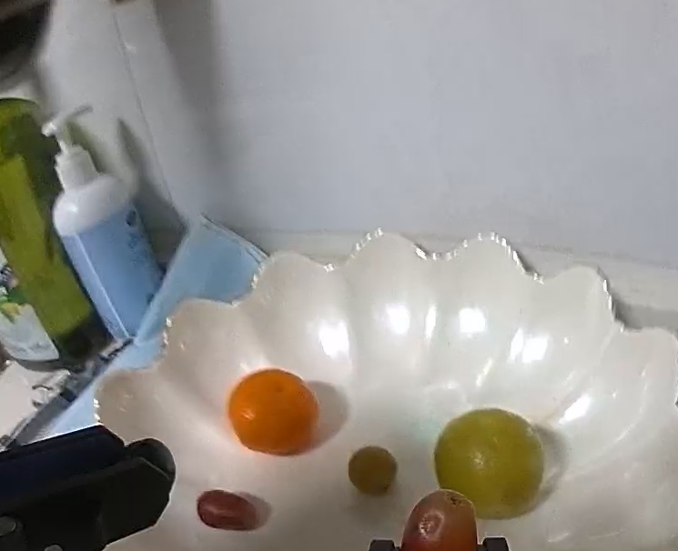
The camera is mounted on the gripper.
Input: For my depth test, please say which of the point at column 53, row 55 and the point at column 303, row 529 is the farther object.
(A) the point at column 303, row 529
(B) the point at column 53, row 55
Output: (B) the point at column 53, row 55
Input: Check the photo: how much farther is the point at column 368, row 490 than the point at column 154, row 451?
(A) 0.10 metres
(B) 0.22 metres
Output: (A) 0.10 metres
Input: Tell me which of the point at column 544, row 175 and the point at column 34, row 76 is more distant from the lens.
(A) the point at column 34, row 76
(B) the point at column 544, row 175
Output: (A) the point at column 34, row 76
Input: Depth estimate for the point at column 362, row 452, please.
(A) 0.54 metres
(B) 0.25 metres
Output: (B) 0.25 metres
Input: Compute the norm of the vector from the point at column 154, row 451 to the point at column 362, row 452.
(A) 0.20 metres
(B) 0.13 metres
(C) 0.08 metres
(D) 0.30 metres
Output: (B) 0.13 metres
